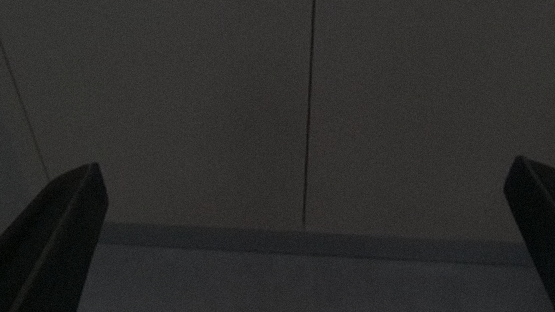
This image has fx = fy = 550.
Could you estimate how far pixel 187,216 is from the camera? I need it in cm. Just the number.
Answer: 90.6
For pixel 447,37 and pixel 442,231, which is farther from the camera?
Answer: pixel 442,231
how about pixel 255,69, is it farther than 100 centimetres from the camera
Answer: nope
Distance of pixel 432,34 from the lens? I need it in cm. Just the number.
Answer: 68.7
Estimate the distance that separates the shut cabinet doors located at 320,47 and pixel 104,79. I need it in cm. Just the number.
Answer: 29.6
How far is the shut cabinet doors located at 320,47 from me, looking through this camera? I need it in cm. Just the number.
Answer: 70.7
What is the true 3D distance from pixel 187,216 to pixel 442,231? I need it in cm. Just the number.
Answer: 42.8
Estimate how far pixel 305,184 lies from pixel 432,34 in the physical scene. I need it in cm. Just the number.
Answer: 29.7
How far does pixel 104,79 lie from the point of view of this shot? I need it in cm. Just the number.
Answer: 75.0
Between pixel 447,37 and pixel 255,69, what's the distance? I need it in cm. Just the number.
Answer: 24.5
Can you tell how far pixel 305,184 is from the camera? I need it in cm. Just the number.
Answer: 85.8
